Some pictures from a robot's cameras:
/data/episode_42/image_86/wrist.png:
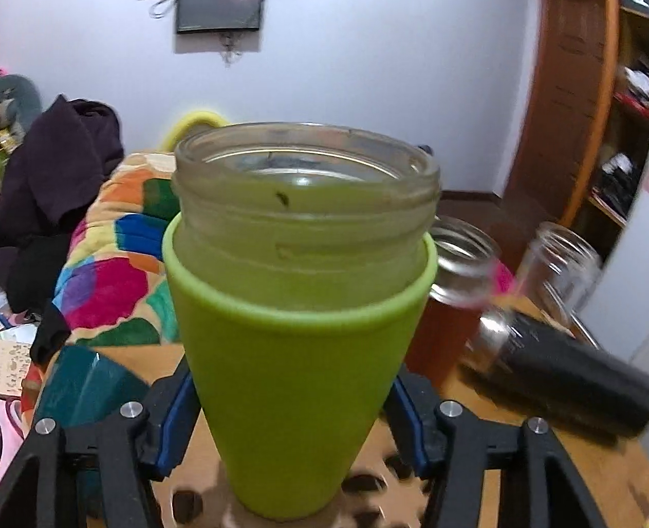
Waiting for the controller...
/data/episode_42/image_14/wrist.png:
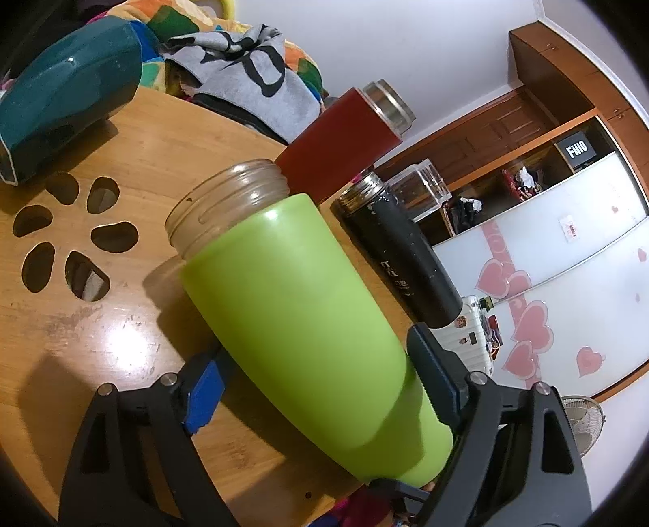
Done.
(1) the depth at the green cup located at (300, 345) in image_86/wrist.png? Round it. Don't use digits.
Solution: five centimetres
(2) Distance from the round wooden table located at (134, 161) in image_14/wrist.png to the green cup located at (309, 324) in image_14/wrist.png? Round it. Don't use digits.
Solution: fourteen centimetres
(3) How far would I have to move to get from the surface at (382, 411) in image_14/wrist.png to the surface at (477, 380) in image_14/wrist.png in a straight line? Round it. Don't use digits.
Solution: four centimetres
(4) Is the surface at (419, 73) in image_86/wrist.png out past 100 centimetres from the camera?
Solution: yes
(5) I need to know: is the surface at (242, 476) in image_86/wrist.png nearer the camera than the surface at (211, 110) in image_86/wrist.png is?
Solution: yes
